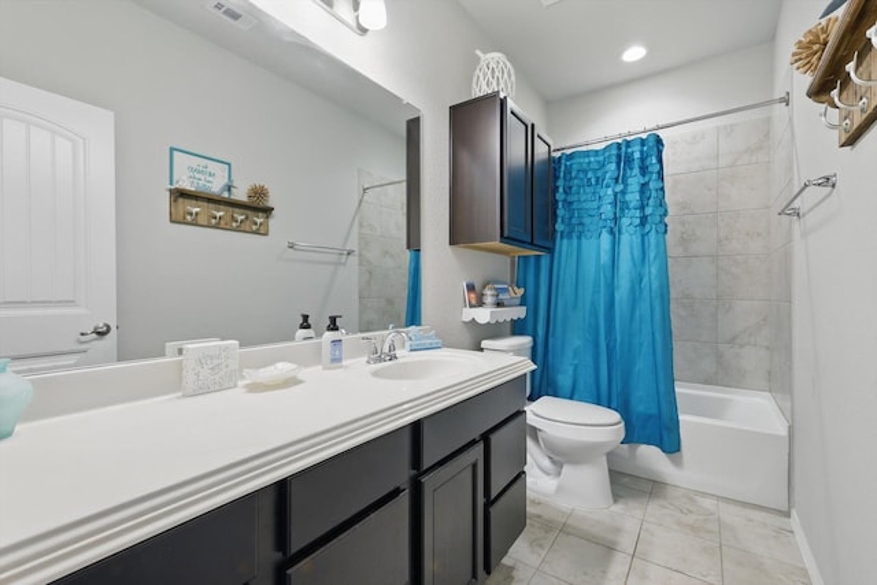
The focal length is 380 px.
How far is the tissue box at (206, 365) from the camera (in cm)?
96.4
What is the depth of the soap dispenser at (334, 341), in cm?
126.3
